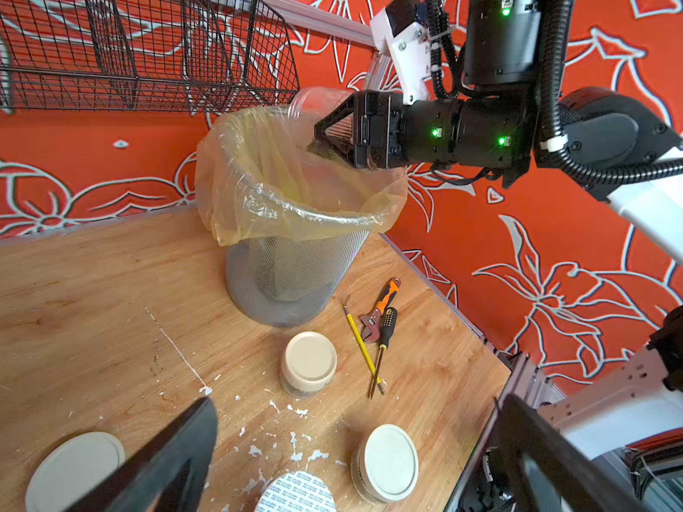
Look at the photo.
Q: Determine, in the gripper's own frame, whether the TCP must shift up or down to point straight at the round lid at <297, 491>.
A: down
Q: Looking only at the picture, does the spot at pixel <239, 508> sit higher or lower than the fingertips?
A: lower
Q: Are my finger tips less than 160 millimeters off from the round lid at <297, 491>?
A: no
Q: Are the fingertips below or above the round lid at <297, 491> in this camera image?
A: above
